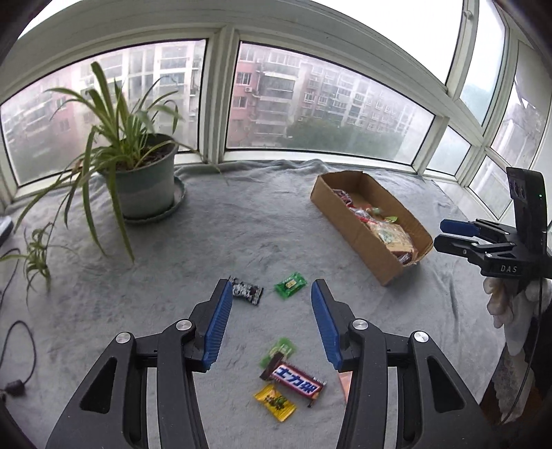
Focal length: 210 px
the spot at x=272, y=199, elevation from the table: 0 millimeters
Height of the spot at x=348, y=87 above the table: 251 millimeters
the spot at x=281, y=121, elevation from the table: 107 millimeters
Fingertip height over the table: 152 millimeters
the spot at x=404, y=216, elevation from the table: 45 millimeters
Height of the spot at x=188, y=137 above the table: 63 millimeters
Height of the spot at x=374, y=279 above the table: 0 millimeters
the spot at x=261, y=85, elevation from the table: 203 millimeters
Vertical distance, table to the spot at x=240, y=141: 47 millimeters
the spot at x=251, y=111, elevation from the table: 132 millimeters
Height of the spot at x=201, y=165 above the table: 16 millimeters
